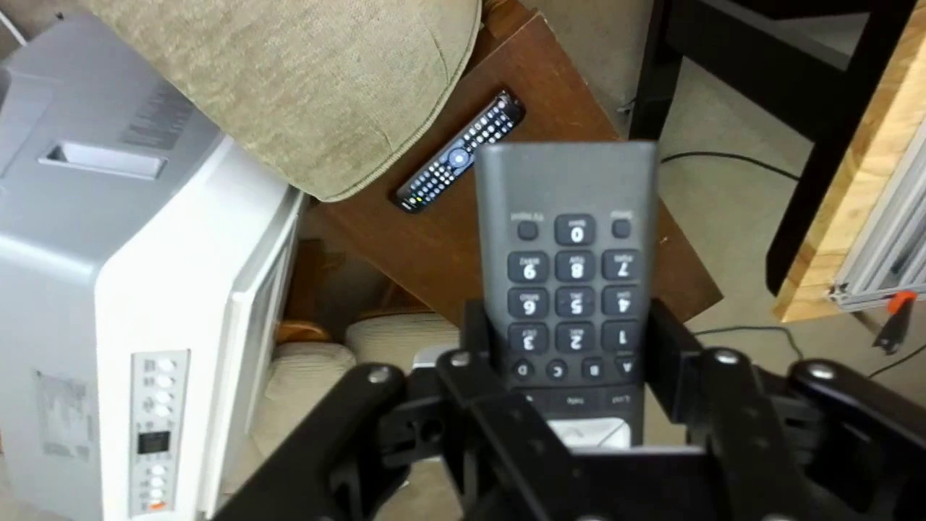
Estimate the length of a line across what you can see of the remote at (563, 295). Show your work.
Physical size ~ 4.7 cm
Endpoints: (483, 296), (650, 294)
Size in the image = sqrt((650 - 483)**2 + (296 - 294)**2) = 167 px
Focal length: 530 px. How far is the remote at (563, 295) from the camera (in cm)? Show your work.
Distance = focal length * physical size / size in the image = 530 * 4.7 / 167 = 14.9 cm
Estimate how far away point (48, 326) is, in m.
0.48
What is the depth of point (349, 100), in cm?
50.3
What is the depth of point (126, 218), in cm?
51.4
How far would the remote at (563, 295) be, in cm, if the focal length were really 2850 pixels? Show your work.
Distance = focal length * physical size / size in the image = 2850 * 4.7 / 167 = 80.2 cm
